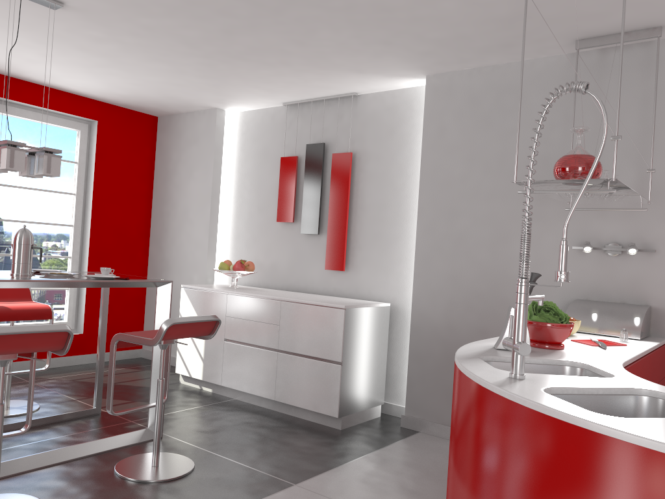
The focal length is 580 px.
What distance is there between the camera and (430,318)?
415cm

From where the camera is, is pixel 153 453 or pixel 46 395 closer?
pixel 153 453

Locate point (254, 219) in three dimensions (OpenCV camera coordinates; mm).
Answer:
(-757, -292, 5574)

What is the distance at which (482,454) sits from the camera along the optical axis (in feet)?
5.63

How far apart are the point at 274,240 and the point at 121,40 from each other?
218 centimetres

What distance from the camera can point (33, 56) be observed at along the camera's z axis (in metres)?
4.43

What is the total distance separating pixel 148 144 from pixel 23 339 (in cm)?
412

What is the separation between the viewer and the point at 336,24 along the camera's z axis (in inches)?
135

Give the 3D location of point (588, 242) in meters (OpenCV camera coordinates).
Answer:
(1.53, -0.04, 3.44)

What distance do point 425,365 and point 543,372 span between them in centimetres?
198

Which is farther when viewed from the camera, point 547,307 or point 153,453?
point 153,453

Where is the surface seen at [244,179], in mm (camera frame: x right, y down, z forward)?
(-868, -689, 5682)

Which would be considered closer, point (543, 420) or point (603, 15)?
point (543, 420)

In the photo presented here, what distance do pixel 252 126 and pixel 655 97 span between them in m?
3.58

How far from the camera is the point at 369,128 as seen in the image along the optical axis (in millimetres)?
4807

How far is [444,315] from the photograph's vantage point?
409 cm

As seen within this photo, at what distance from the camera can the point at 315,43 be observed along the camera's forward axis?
3770mm

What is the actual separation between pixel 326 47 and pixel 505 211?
162 cm

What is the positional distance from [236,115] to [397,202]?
6.98 ft

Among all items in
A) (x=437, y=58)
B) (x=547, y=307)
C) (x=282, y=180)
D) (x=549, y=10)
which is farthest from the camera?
(x=282, y=180)

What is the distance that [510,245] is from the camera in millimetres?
3819

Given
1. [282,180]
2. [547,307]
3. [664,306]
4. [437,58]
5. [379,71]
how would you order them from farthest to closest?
[282,180]
[379,71]
[437,58]
[664,306]
[547,307]

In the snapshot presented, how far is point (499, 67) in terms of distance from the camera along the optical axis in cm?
392
